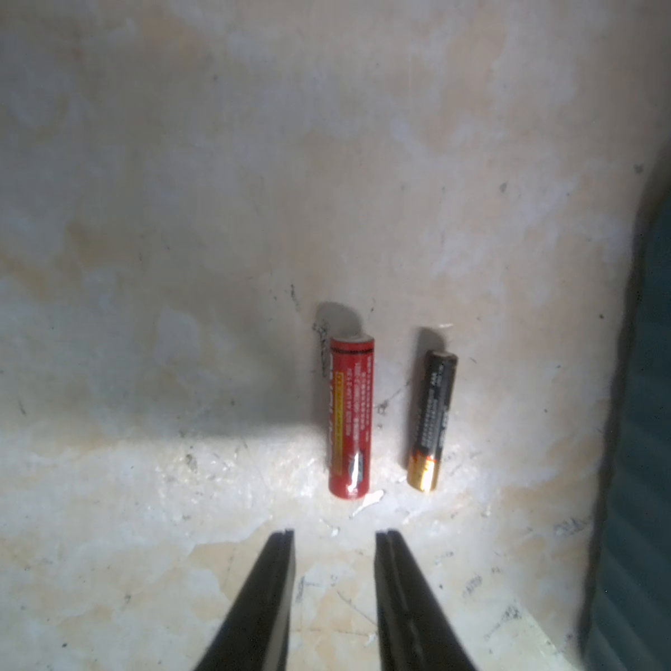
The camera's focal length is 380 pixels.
the black battery near <430, 422> gripper-relative location (mm) = 27 right; 12 up; 31 forward
Cam view up-or-down from the tool axis for the red battery near <351, 417> = up
sideways offset of the red battery near <351, 417> from fingertips (mm) = 2 right
fingertip advance needed to reach the red battery near <351, 417> (mm) = 27
